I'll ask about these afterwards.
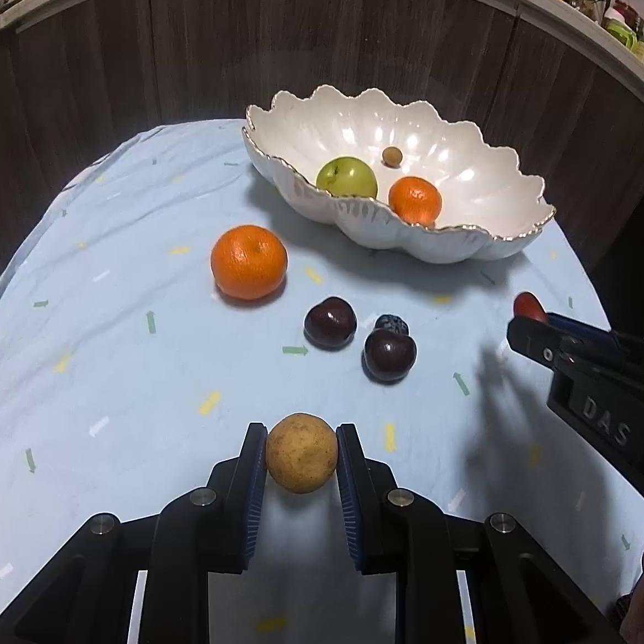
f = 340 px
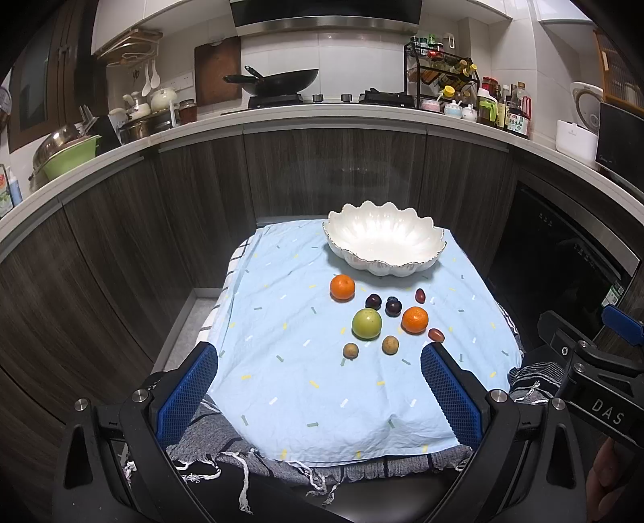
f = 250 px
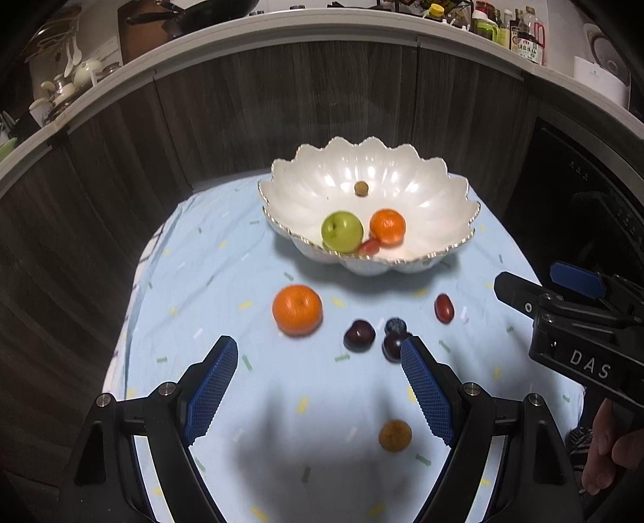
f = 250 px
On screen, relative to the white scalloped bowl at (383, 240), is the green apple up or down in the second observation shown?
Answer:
down
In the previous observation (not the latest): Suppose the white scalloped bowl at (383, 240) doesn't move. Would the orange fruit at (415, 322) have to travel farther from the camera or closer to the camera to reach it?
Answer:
farther
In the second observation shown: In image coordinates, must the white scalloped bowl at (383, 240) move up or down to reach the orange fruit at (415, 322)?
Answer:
down
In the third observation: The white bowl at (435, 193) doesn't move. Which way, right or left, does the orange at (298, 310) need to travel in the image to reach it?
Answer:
right
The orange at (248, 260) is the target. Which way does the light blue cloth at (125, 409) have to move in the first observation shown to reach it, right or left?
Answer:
right
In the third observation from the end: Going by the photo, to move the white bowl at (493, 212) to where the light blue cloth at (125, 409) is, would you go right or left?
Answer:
left
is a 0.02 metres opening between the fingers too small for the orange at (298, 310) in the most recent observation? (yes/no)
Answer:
Yes
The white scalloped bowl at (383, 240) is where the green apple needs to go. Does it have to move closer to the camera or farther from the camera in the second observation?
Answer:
farther
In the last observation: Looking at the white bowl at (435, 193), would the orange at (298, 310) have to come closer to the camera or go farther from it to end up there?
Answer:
farther
